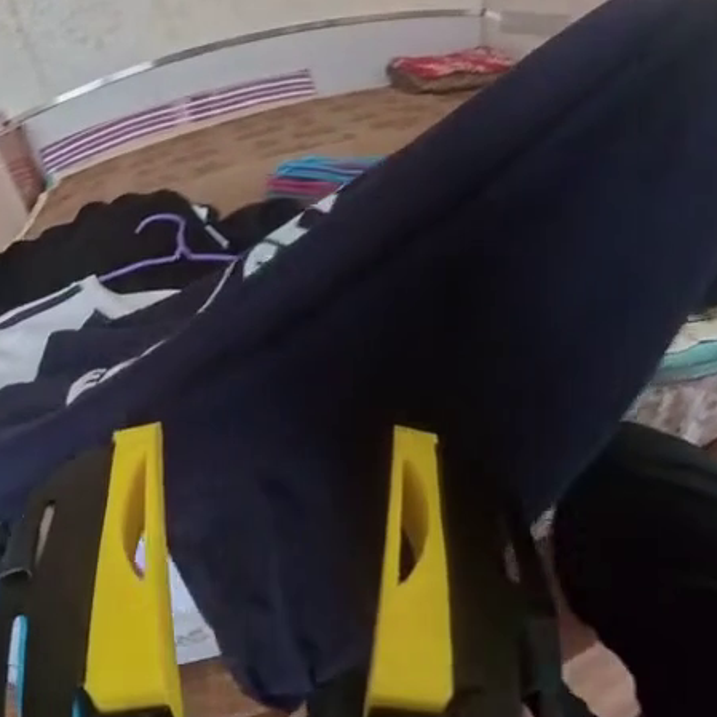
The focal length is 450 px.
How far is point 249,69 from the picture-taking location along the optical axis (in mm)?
1838

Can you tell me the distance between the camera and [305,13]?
1.775 meters

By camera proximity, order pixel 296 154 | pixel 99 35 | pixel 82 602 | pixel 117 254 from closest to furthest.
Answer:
pixel 82 602, pixel 117 254, pixel 296 154, pixel 99 35

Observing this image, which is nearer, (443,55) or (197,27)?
(197,27)

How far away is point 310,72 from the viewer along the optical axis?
6.384ft

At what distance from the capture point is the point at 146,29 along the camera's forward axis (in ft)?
5.117

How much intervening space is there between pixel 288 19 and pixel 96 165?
110.2cm

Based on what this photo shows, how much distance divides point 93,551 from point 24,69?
7.708 feet

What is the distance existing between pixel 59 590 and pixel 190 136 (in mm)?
2081

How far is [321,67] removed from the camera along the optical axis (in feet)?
6.392

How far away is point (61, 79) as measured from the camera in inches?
59.87

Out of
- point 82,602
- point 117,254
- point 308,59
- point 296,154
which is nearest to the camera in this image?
point 82,602

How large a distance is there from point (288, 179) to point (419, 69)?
4.614 feet

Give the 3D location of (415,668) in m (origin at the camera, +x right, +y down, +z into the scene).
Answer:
(0.011, 0.047, 0.060)

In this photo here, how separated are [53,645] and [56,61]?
7.669ft

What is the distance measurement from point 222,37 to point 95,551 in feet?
7.503

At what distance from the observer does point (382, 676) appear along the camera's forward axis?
5.8 centimetres

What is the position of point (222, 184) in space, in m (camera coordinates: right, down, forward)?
(-0.332, -0.452, 1.079)

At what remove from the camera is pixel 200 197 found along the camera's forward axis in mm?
1032

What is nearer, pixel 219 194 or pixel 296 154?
pixel 219 194

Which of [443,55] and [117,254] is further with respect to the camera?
[443,55]

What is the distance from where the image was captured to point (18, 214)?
1.429 meters

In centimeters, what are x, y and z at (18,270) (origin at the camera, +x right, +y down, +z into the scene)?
(-51.8, -15.5, 56.8)
